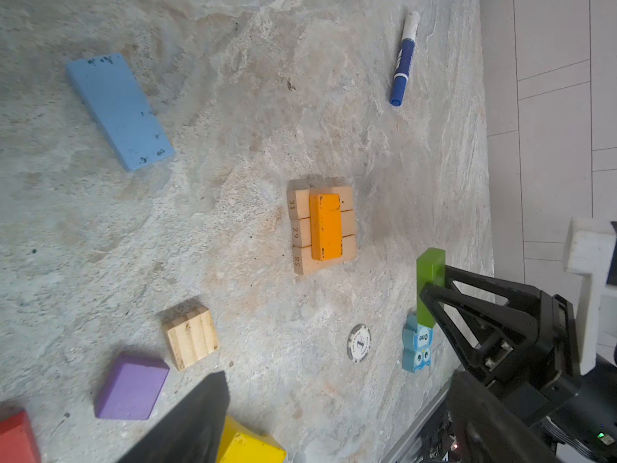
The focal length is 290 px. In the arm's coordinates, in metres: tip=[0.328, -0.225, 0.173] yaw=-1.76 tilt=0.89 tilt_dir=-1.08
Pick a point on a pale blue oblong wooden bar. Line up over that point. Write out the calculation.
Pale blue oblong wooden bar: at (118, 110)
Going straight down, the gripper lands at: (177, 305)
Offset right in the picture ≈ -0.041 m
Offset up in the picture ≈ 0.118 m
Picture right, in the arm's axes = (cos(yaw), sin(yaw)) = (cos(-1.76), sin(-1.76)) = (-0.188, -0.982)
Picture up, in the arm's axes = (-sin(yaw), cos(yaw)) = (0.982, -0.188)
Move = offset right × picture right + offset up × picture up = -0.041 × (-0.188, -0.982) + 0.118 × (0.982, -0.188) = (0.124, 0.018) m
Target = tip + move = (0.328, -0.225) + (0.124, 0.018) = (0.452, -0.207) m
Distance to move = √(0.124² + 0.018²) = 0.125 m
Already lined up (within 0.02 m)? 0.125 ≥ 0.02, so no
